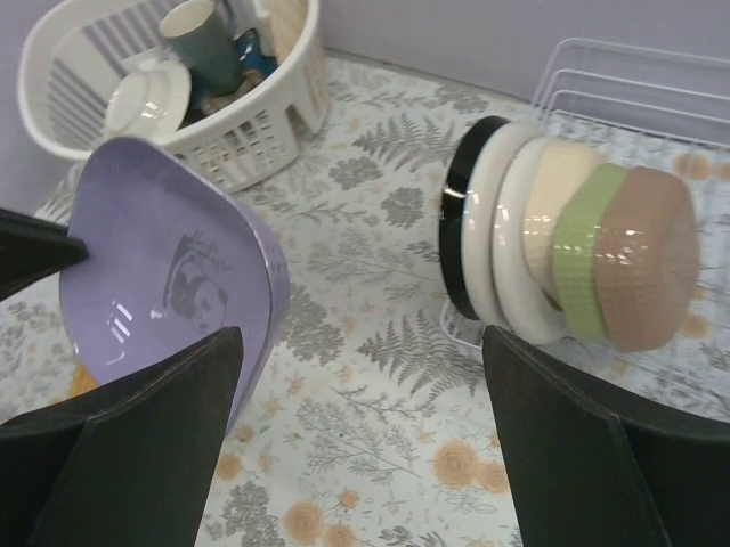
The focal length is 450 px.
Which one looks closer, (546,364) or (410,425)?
(546,364)

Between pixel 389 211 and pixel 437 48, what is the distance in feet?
0.824

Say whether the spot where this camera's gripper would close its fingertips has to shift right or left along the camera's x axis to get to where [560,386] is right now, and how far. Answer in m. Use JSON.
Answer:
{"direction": "right", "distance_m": 0.042}

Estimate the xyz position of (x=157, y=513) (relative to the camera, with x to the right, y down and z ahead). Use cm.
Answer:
(-4.3, 4.8, 9.1)

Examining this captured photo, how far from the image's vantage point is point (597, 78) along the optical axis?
54.7 cm

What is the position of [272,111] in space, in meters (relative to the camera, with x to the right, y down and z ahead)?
(-0.111, -0.199, 0.531)

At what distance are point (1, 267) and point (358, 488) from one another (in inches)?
14.93

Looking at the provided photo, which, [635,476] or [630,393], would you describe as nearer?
[635,476]

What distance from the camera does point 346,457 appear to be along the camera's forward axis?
1.593 feet

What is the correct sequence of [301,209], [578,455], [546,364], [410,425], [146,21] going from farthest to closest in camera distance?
[146,21] > [301,209] > [410,425] > [546,364] > [578,455]

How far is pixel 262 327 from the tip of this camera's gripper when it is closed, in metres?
0.078

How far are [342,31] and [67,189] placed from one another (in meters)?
0.507

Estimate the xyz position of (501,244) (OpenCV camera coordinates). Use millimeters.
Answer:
(113, -28, 372)

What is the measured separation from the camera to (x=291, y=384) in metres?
0.527

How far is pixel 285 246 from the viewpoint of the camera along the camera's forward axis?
600mm

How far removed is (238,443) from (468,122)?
1.675 ft

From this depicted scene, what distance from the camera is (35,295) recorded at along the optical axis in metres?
0.644

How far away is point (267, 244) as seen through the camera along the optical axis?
18.8 cm

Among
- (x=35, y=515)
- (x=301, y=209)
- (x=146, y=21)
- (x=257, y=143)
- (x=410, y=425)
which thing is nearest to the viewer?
(x=35, y=515)

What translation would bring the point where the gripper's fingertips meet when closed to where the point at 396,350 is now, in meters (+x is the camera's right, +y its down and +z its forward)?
(0.037, 0.064, 0.371)

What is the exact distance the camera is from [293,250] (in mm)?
595

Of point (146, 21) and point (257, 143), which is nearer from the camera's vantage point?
point (257, 143)

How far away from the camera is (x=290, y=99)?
544mm

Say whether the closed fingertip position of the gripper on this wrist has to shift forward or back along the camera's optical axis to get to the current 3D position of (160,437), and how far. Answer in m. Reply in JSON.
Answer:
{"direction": "back", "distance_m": 0.057}

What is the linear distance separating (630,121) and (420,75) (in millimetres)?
295

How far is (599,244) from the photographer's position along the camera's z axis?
334mm

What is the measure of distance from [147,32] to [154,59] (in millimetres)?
40
